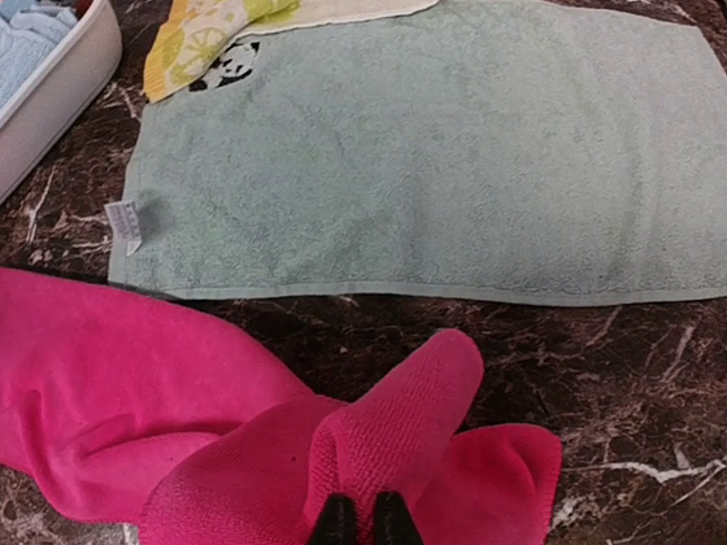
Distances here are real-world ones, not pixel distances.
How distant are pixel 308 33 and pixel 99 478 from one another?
34.3 centimetres

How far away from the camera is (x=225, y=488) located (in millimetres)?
104

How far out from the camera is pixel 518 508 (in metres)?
0.160

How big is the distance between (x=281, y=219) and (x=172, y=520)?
0.193 metres

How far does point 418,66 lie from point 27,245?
332mm

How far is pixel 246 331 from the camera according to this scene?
0.251 metres

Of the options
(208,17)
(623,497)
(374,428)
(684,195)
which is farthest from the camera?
(208,17)

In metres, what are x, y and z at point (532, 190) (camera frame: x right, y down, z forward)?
(0.103, -0.051, 0.255)

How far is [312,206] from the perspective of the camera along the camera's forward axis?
26.4 cm

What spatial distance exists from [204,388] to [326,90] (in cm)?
20.8

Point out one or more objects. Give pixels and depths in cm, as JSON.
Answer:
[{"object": "pale mint towel", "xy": [452, 153], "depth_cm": 26.6}, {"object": "yellow-lime towel", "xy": [218, 18], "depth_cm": 28.9}]

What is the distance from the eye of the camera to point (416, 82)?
0.285 meters

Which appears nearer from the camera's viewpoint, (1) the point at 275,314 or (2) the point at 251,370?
(2) the point at 251,370

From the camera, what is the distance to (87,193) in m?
0.294

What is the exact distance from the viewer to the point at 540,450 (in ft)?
0.636

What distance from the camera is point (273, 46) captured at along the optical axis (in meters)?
0.303

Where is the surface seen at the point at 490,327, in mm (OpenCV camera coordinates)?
(70, 30, 239)

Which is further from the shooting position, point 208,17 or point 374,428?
point 208,17
